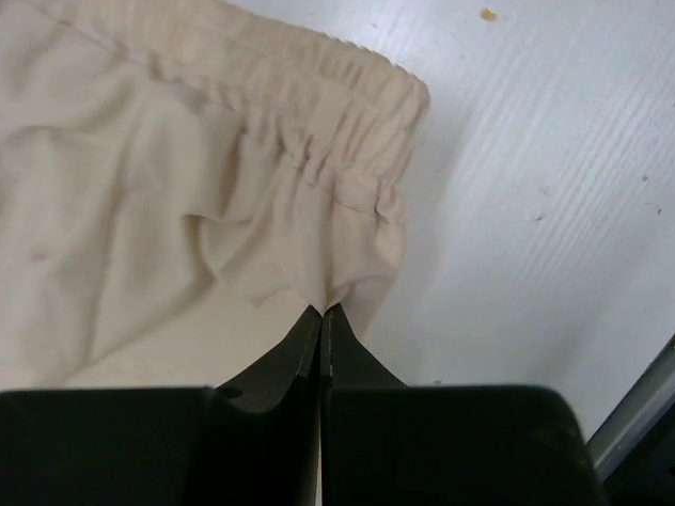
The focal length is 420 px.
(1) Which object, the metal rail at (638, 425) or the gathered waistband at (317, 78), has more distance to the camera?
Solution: The metal rail
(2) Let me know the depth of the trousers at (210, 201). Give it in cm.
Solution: 19.4 centimetres
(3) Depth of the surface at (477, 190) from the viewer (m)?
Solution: 0.198 metres
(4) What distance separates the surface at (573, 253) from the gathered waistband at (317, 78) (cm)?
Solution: 14.1 centimetres
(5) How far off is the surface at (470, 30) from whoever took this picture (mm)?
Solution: 180 millimetres
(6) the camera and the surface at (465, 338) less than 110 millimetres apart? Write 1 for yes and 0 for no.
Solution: 0
